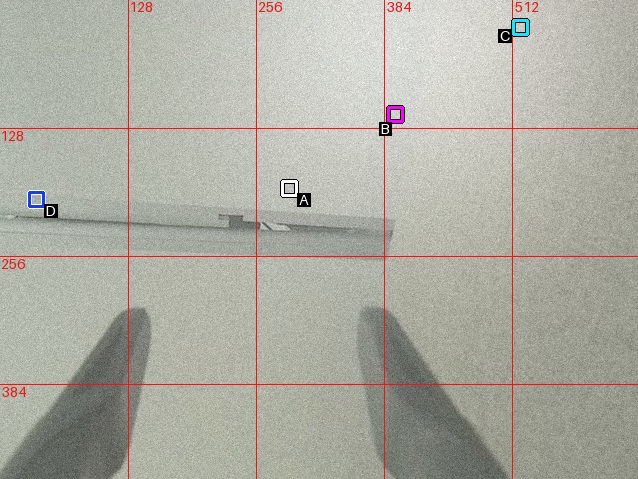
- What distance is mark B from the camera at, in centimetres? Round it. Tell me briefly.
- 73 centimeters, roughly.
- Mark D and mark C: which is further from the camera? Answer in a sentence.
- Mark D sits farther back.
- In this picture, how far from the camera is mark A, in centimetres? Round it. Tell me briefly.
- Estimated at 74 centimeters.
